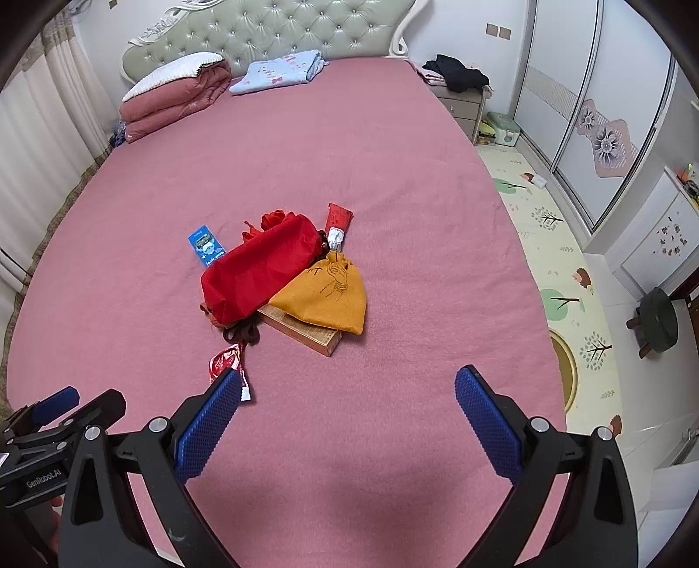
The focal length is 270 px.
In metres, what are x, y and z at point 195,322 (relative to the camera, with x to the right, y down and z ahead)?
(-0.261, 0.049, 0.406)

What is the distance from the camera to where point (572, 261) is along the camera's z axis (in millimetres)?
979

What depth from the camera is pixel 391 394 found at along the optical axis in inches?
13.10

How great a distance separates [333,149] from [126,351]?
0.661 metres

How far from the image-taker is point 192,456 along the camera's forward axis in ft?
0.208

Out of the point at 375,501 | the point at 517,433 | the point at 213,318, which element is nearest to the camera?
the point at 517,433

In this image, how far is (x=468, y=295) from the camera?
39.6 centimetres

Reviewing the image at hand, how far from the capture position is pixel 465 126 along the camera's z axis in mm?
1326

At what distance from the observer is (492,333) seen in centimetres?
36.3

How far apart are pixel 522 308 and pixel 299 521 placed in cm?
46.6

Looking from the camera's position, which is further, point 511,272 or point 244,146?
point 244,146

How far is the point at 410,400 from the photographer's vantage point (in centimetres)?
32.7

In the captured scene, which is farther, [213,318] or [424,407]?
[213,318]

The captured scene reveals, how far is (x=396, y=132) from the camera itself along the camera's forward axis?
0.642m

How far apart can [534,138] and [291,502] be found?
208.9 centimetres

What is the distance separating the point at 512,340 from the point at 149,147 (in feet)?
4.963

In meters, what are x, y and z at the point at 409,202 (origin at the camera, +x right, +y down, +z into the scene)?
(0.121, -0.181, 0.499)

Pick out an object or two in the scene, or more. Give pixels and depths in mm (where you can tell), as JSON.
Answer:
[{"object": "red tube", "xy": [337, 223], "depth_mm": 452}, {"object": "red cloth bag", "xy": [261, 272], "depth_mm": 376}, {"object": "nightstand", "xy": [462, 104], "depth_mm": 1189}, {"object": "orange pouch", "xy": [328, 292], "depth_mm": 355}, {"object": "tan flat box", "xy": [302, 331], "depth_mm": 351}, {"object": "dark stool", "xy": [658, 326]}]
